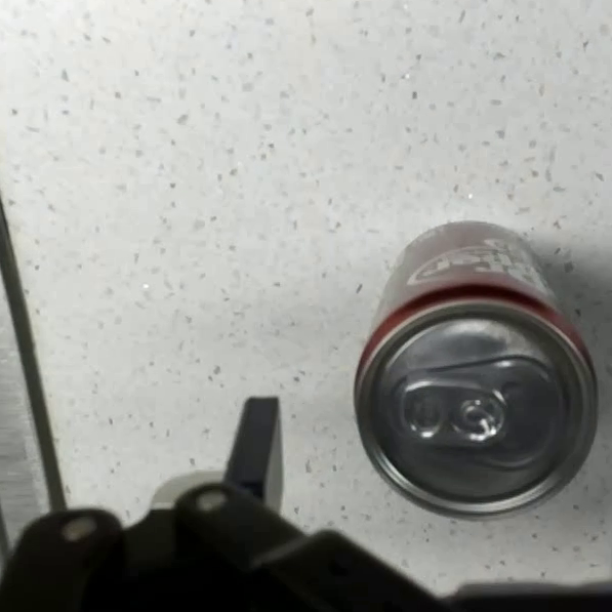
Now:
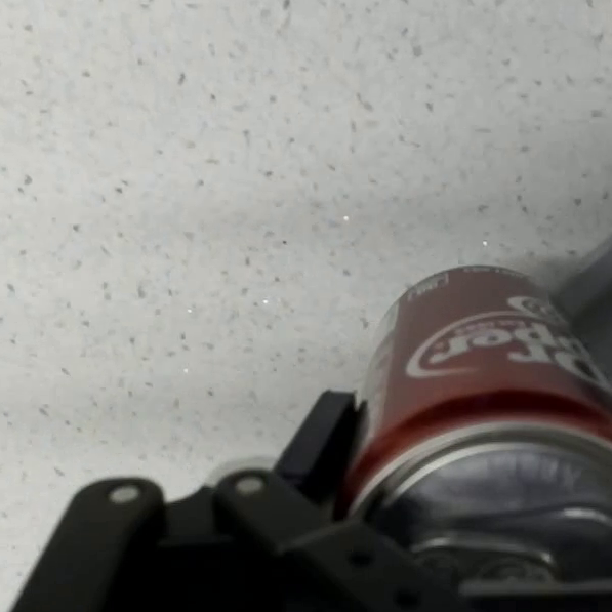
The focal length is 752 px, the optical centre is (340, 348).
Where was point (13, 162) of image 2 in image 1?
[207, 354]
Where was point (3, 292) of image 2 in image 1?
[185, 464]
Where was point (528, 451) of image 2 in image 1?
moved
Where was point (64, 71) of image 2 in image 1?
[259, 281]
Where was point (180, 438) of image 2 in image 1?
hidden
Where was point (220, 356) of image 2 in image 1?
[377, 524]
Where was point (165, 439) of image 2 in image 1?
hidden
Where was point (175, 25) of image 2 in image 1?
[359, 245]
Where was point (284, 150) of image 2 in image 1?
hidden
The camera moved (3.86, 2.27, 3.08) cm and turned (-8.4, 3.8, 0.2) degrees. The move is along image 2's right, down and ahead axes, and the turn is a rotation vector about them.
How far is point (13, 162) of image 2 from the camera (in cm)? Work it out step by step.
In image 1: (207, 354)
Lens distortion: small
Without the rotation = (207, 354) rotated by (8.4, -3.8, -0.2) degrees = (153, 243)
Parallax in x = 153 - 13 = 140 px
Pixels from centre = 153 - 340 = -187 px
Depth = (focal length · move right - pixels from centre · move ahead) / parallax = (752 · 3.86 - (-187) · 3.08) / 140 = (2902.72 - (-575.96)) / 140 = 3478.68 / 140 = 24.8 cm
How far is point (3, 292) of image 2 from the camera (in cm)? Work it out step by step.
In image 1: (185, 464)
Lens distortion: small
Without the rotation = (185, 464) rotated by (8.4, -3.8, -0.2) degrees = (135, 354)
Parallax in x = 135 - 3 = 132 px
Pixels from centre = 135 - 340 = -205 px
Depth = (focal length · move right - pixels from centre · move ahead) / parallax = (752 · 3.86 - (-205) · 3.08) / 132 = (2902.72 - (-631.4)) / 132 = 3534.12 / 132 = 26.8 cm
